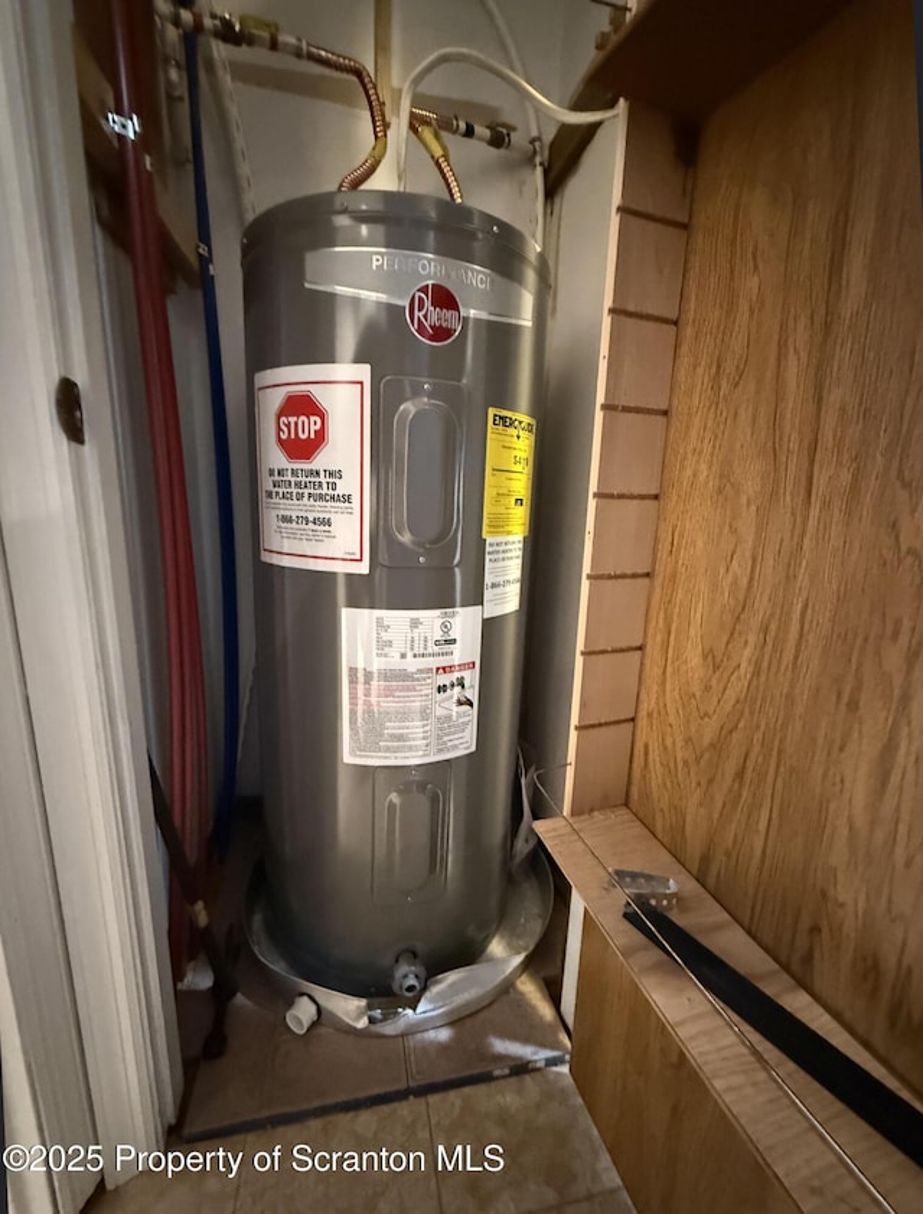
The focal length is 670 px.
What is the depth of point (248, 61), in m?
1.353
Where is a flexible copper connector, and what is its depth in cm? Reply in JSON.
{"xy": [436, 153], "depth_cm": 117.7}
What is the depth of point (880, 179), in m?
0.630
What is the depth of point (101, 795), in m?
0.877
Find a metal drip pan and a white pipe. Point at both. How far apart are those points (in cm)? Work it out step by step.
Metal drip pan: pixel (442, 986), depth ≈ 121.5 cm
White pipe: pixel (498, 72), depth ≈ 111.0 cm
Gap across the image ≈ 158.4 cm
Depth gap = 121.5 - 111.0 = 10.5 cm
Distance = sqrt(gap across the image^2 + depth gap^2) = sqrt(158.4^2 + 10.5^2) = 158.7 cm
